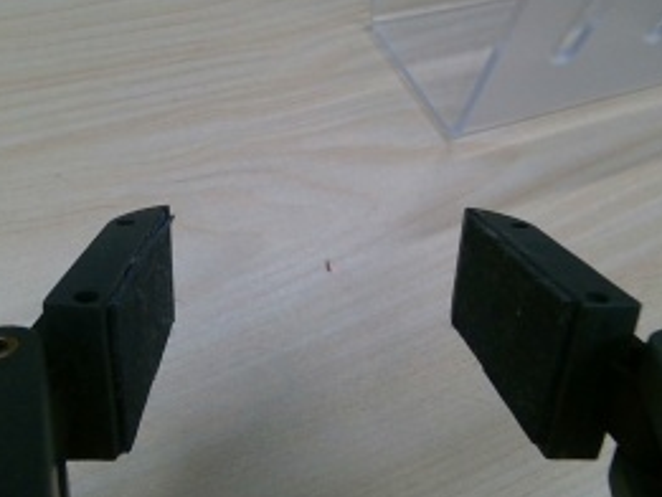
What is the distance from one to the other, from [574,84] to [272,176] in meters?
0.110

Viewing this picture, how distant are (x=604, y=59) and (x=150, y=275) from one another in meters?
0.171

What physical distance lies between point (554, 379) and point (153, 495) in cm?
9.0

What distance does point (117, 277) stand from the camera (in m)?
0.077

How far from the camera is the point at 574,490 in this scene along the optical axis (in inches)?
5.48

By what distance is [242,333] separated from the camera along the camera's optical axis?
0.475 ft

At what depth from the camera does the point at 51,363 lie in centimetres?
7.1

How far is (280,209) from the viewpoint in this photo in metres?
0.168

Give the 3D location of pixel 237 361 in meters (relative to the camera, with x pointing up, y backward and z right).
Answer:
(-0.029, -0.141, -0.024)

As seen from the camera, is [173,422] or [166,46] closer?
[173,422]

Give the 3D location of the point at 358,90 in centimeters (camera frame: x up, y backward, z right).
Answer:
(5.7, -20.2, 1.0)

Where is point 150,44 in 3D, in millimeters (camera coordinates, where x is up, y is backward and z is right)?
(75, -197, -66)

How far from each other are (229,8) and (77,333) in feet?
0.587

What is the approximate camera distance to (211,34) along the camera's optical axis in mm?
205

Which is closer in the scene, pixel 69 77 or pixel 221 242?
pixel 221 242

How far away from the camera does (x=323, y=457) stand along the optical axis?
0.132 metres

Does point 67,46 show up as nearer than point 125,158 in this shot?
No

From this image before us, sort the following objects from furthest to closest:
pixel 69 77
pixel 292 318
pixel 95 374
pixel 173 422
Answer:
pixel 69 77, pixel 292 318, pixel 173 422, pixel 95 374

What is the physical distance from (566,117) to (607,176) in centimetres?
2.8

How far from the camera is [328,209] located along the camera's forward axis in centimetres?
17.1

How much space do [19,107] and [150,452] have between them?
12.1cm

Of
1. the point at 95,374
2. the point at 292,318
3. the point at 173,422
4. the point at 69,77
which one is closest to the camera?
the point at 95,374

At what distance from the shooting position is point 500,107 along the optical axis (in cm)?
19.0
